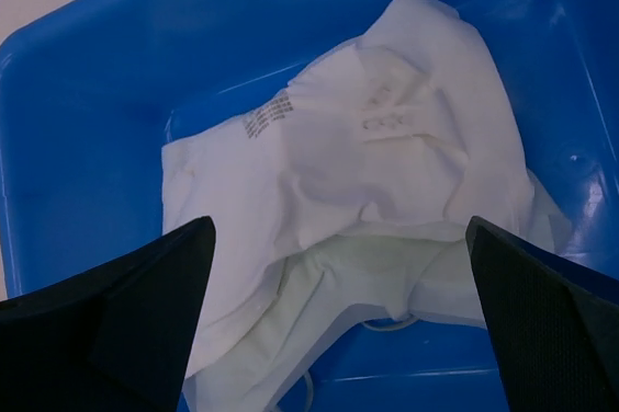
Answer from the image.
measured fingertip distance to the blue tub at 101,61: 23 cm
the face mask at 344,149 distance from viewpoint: 26 cm
